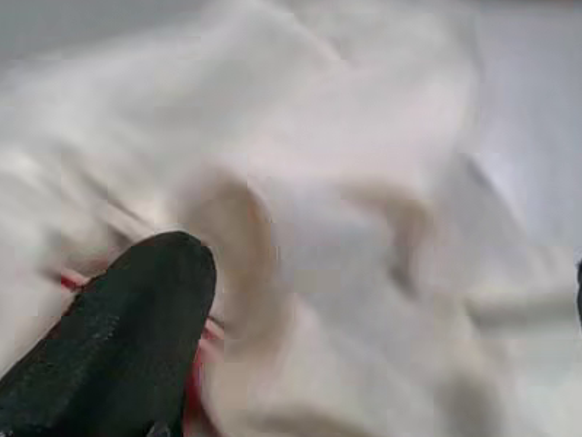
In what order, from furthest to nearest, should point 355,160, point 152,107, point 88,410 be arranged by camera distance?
point 152,107 > point 355,160 > point 88,410

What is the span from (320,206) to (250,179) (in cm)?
1.9

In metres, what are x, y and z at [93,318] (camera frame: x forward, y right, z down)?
(0.072, -0.023, 0.012)

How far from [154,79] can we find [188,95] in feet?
0.06

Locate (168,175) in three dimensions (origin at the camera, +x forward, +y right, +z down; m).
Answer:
(0.217, -0.044, -0.015)

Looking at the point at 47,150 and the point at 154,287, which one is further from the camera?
the point at 47,150

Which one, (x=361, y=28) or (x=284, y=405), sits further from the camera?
(x=361, y=28)

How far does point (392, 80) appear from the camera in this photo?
19.5 centimetres

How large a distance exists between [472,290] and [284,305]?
0.06 meters

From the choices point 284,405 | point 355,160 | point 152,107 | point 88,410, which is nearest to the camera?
point 88,410

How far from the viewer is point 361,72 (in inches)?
7.91

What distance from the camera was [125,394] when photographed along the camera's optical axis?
6.9cm

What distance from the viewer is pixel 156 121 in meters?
0.23

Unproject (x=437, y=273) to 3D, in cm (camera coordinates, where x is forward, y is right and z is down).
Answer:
(16.4, 4.1, 1.6)

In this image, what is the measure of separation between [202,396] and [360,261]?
0.155 ft

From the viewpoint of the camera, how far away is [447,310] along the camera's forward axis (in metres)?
0.16

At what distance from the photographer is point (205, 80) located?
8.83 inches

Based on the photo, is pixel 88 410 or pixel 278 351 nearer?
pixel 88 410

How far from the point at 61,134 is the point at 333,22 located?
0.11m

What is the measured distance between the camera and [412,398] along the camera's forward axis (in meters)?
0.14

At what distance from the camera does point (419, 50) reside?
8.03 inches

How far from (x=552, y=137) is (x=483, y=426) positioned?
0.12 metres

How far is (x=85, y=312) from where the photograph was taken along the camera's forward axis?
0.241ft
